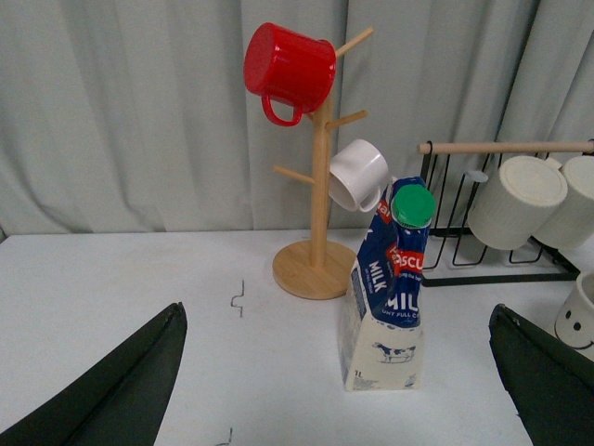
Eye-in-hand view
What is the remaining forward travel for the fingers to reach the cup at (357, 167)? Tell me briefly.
The approach-axis offset between the TCP and the cup at (357, 167) is 13.7 in.

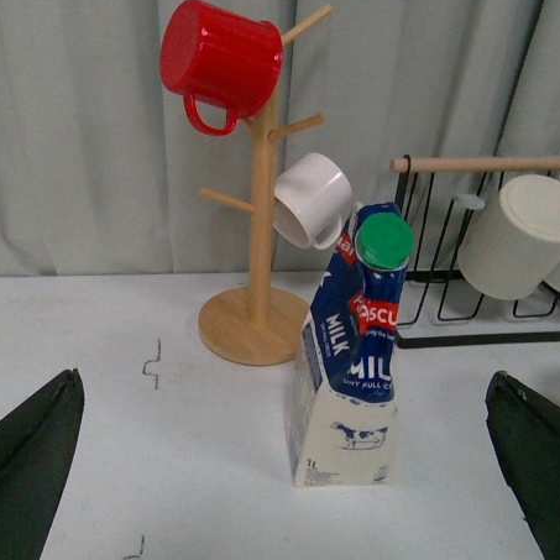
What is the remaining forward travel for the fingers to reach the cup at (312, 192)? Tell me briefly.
The approach-axis offset between the TCP and the cup at (312, 192) is 13.7 in.

